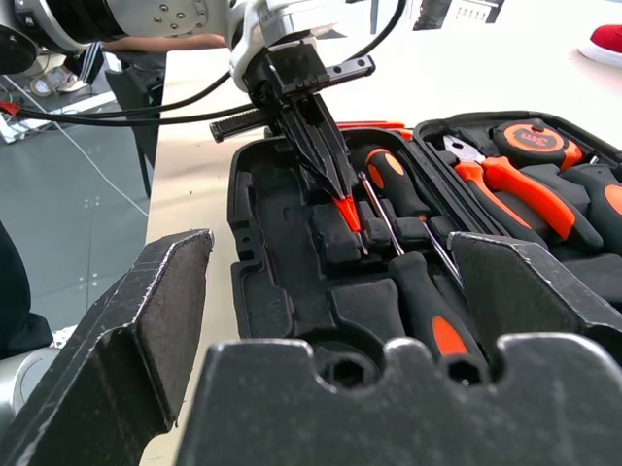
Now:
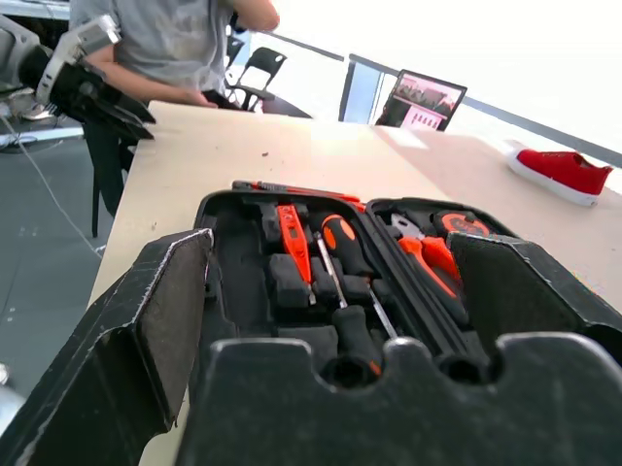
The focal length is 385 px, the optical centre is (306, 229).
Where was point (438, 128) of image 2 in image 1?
[488, 20]
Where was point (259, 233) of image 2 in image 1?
[299, 182]
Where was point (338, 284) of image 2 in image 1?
[391, 229]
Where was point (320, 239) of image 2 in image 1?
[365, 179]
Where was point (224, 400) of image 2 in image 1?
on the gripper
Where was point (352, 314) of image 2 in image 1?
[410, 262]
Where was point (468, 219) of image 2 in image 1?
[536, 129]
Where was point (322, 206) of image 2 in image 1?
[363, 140]
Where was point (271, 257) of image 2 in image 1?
[314, 209]
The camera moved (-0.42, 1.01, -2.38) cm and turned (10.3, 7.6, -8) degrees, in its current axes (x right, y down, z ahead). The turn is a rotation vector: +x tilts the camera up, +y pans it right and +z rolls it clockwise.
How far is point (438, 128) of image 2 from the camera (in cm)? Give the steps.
Match in image 1: (488, 20)
Lens distortion: small
With the camera's turn undone = (488, 20) rotated by (-10.3, -7.6, 8) degrees = (438, 131)
Parallax in y = 131 - 128 = 3 px, too small to triangulate
Estimated depth ~ 101.4 cm
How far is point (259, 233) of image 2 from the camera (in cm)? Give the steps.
Match in image 1: (299, 182)
Lens distortion: small
With the camera's turn undone = (299, 182) rotated by (-10.3, -7.6, 8) degrees = (250, 247)
Parallax in y = 247 - 233 = 14 px
Pixels from centre = 247 - 229 = 18 px
Depth = (focal length * move down - pixels from centre * move ahead) / parallax = (385 * 1.01 - 18 * (-2.38)) / 14 = (388.85 - (-42.84)) / 14 = 431.69 / 14 = 30.8 cm
